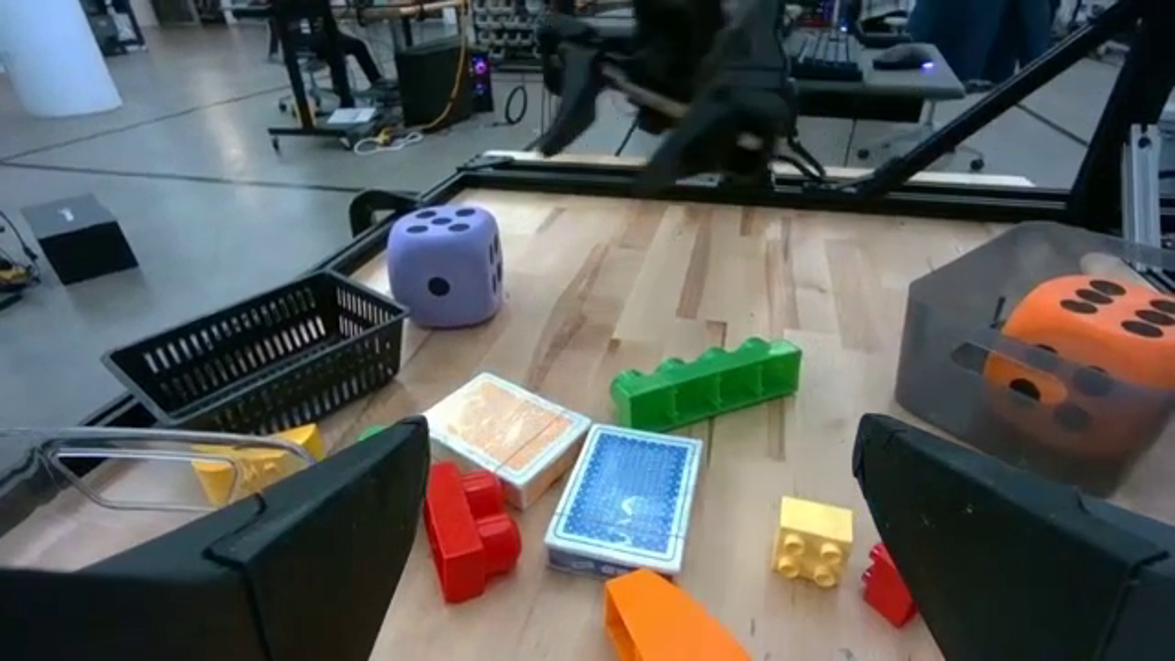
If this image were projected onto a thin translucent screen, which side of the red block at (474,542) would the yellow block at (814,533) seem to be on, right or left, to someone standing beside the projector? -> right
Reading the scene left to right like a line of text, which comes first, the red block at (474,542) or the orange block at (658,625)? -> the red block
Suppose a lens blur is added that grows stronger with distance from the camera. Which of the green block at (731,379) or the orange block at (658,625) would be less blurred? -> the orange block
